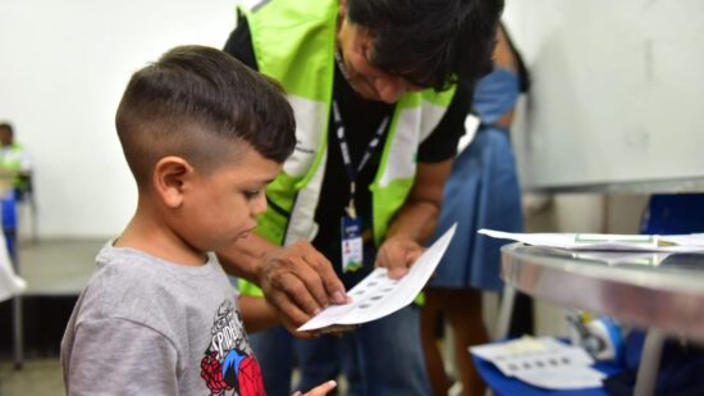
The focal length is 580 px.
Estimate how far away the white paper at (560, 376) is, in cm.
114.0
